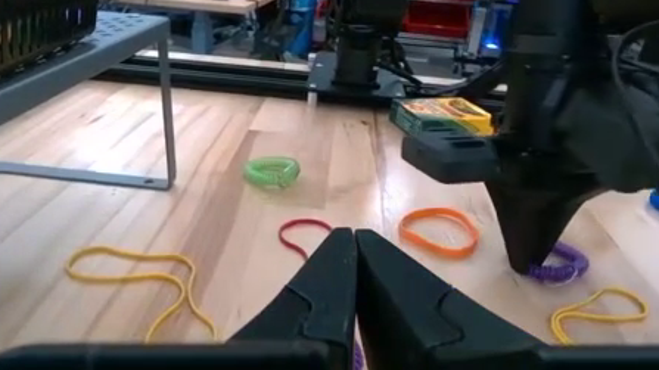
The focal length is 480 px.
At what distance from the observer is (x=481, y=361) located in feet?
0.150

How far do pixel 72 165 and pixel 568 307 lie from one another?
40.1 cm

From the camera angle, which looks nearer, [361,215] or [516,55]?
[516,55]

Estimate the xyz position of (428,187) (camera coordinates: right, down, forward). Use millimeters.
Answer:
(89, 2, 435)

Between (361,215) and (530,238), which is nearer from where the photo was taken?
(530,238)

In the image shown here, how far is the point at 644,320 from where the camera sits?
11.95 inches

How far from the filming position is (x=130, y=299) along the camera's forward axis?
276 millimetres

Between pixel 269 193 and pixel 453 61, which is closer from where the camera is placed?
pixel 269 193

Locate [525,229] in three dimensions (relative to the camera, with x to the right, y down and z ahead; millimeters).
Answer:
(125, 28, 310)

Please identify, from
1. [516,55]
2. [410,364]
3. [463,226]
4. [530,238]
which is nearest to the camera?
[410,364]

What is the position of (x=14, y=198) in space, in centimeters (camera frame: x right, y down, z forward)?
(-24.3, 1.0, 35.6)

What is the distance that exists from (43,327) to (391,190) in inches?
11.00

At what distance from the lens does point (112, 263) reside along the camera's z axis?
11.94 inches

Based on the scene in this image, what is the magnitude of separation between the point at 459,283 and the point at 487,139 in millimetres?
100

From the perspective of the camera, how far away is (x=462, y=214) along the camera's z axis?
390mm

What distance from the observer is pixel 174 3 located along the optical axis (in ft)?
5.533

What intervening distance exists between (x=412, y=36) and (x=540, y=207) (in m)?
3.775

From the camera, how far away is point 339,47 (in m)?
0.596

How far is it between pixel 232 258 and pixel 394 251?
0.242 metres

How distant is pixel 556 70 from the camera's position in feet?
0.882

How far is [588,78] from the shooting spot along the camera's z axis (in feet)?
0.875

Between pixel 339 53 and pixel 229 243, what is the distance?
13.68 inches

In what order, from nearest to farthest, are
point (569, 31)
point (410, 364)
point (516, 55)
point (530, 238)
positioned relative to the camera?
point (410, 364)
point (569, 31)
point (516, 55)
point (530, 238)
